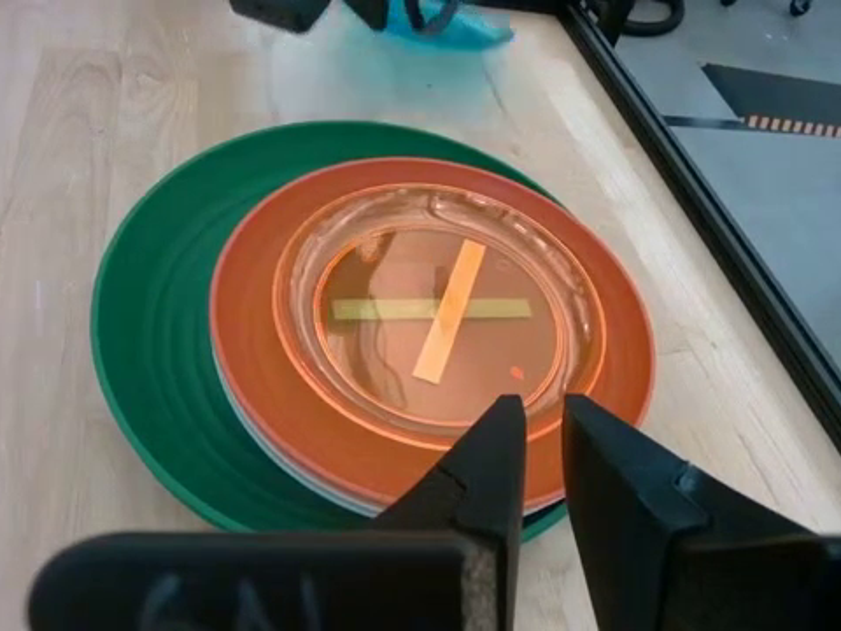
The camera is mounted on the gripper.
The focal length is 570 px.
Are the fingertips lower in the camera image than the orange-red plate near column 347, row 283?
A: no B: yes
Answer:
B
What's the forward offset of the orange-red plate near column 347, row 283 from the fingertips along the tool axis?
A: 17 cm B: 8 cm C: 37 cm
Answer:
A
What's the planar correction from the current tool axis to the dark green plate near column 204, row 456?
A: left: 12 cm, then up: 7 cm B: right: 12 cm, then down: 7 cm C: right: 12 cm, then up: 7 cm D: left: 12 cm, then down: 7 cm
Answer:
D
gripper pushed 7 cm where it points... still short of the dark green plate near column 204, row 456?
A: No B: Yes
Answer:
B
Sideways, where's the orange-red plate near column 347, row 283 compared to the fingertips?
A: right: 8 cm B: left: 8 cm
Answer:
B
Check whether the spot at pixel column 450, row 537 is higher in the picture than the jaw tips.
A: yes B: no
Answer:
B
